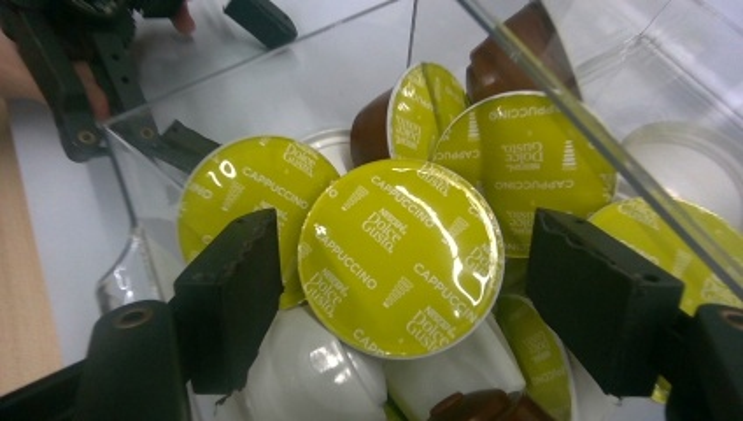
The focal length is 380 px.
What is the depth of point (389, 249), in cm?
9.8
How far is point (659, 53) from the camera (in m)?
0.24
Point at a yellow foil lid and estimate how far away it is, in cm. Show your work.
Pixel: (400, 244)
Endpoints: (300, 258), (502, 258)
Size in the image = 502 - 300 = 202 px
Real size ≈ 5.2 cm
Distance from the camera = focal length × real size / size in the image = 380 × 5.2 / 202 = 9.8 cm
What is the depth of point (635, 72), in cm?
23.7
